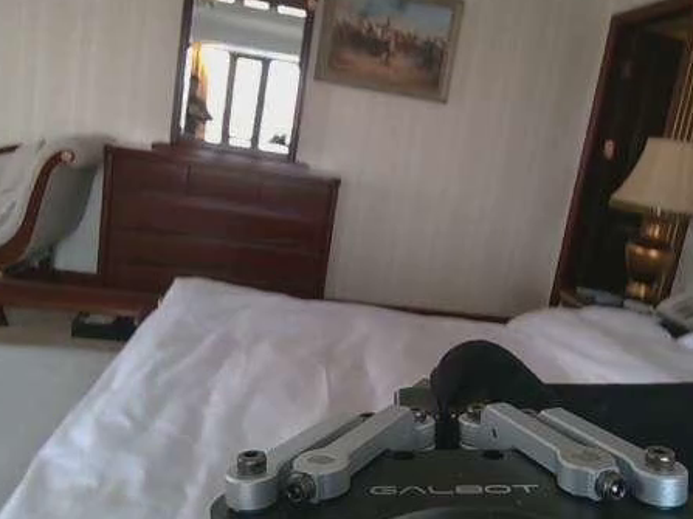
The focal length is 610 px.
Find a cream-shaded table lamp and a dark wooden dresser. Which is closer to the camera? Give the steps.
Cream-shaded table lamp: pixel (664, 188), depth ~ 257.6 cm
Dark wooden dresser: pixel (236, 219), depth ~ 313.9 cm
Comparison: 257.6 < 313.9
Closer: cream-shaded table lamp
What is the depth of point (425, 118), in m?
3.690
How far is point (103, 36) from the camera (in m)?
3.254
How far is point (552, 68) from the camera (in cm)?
377.6
